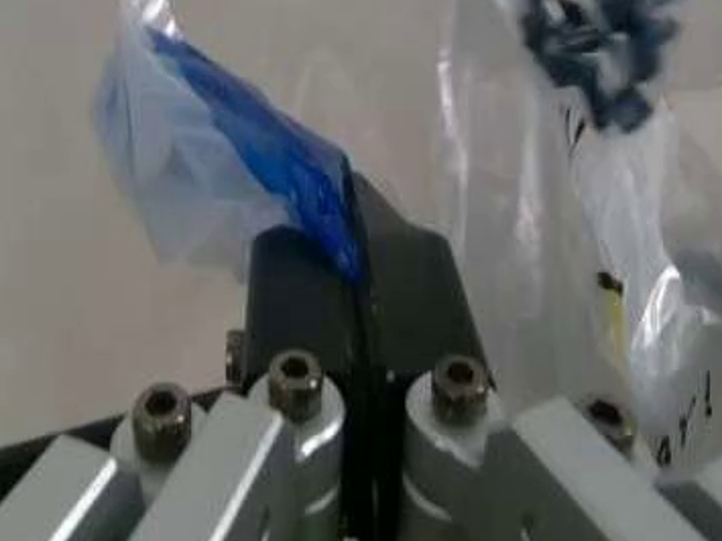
Question: how far apart the surface at (27,411) and the surface at (466,391)
[1] 932 mm
[2] 1627 mm
[3] 534 mm
Answer: 3

Question: Quick one: depth of the surface at (417,464)?
[1] 41 mm
[2] 95 mm
[3] 63 mm
[4] 144 mm
Answer: 2

Question: How far away from the viewer does the surface at (27,411) sit?
[1] 532 mm
[2] 247 mm
Answer: 1

Question: I'd like the distance from the camera to the surface at (466,391).
[1] 172 mm
[2] 94 mm
Answer: 2

Question: Tell me the distance between the camera and the surface at (21,247).
[1] 457 mm
[2] 648 mm
[3] 323 mm
Answer: 1

Question: Compute the depth of the surface at (11,346) in camera coordinates.
[1] 497 mm
[2] 1996 mm
[3] 3999 mm
[4] 996 mm
Answer: 1

